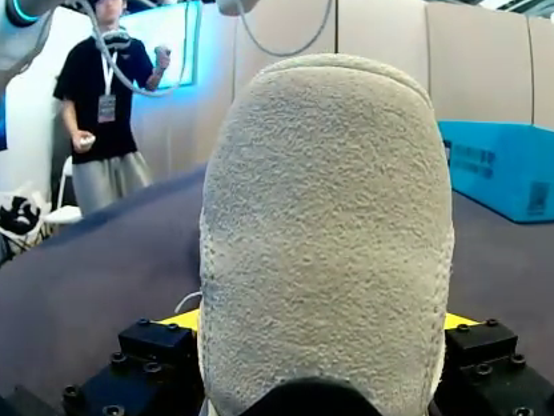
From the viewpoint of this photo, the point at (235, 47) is 176 cm away.
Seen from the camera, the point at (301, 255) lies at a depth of 6 cm.
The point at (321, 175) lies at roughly 7 cm from the camera.
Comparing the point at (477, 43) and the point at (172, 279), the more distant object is the point at (477, 43).
